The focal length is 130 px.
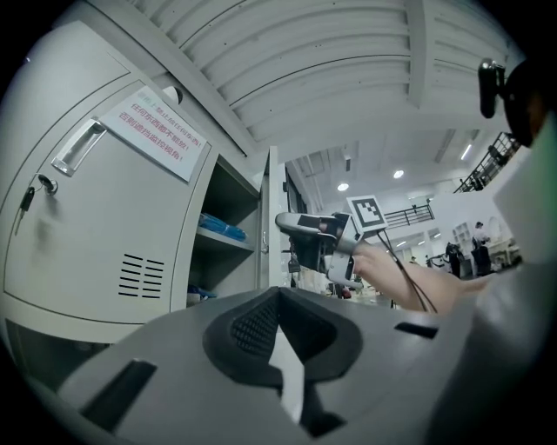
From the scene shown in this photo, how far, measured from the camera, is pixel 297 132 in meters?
1.143

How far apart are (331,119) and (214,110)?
3.475 feet

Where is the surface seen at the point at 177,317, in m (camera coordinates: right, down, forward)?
(-0.054, 0.052, 0.052)

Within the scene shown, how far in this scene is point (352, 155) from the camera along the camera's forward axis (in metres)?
4.182

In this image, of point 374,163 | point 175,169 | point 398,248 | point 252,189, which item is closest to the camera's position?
point 175,169

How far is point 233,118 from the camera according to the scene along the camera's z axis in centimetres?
103.6

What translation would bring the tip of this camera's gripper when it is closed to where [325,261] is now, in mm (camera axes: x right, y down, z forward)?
(70, 10, 93)

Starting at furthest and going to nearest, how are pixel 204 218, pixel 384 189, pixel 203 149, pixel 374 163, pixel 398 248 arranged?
pixel 384 189 → pixel 398 248 → pixel 374 163 → pixel 204 218 → pixel 203 149

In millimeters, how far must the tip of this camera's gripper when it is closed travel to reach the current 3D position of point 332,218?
142

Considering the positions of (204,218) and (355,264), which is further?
(204,218)

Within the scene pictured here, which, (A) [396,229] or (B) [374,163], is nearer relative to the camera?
(B) [374,163]

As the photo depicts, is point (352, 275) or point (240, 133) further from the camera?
point (240, 133)

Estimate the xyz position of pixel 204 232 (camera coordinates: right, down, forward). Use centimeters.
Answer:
(-19.4, 2.8, 32.9)

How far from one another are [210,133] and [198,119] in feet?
0.488

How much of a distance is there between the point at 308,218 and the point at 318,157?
502.6cm

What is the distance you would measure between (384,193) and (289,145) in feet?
21.655

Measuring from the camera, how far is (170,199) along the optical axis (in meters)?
0.203

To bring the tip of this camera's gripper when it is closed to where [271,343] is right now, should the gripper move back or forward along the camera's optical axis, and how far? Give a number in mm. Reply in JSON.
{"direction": "back", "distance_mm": 25}

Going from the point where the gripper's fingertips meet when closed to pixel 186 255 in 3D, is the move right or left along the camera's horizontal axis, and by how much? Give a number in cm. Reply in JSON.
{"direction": "left", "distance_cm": 17.8}

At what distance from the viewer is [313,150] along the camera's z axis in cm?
122.2

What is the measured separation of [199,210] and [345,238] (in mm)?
287

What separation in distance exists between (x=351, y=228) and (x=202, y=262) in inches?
27.92

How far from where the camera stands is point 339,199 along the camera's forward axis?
256.66 inches

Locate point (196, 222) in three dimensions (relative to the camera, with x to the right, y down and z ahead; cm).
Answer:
(-16.8, 0.2, 25.0)

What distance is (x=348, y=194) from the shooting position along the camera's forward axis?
6.093m

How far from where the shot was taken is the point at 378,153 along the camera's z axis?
391.5 centimetres

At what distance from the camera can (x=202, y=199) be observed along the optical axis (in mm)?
275
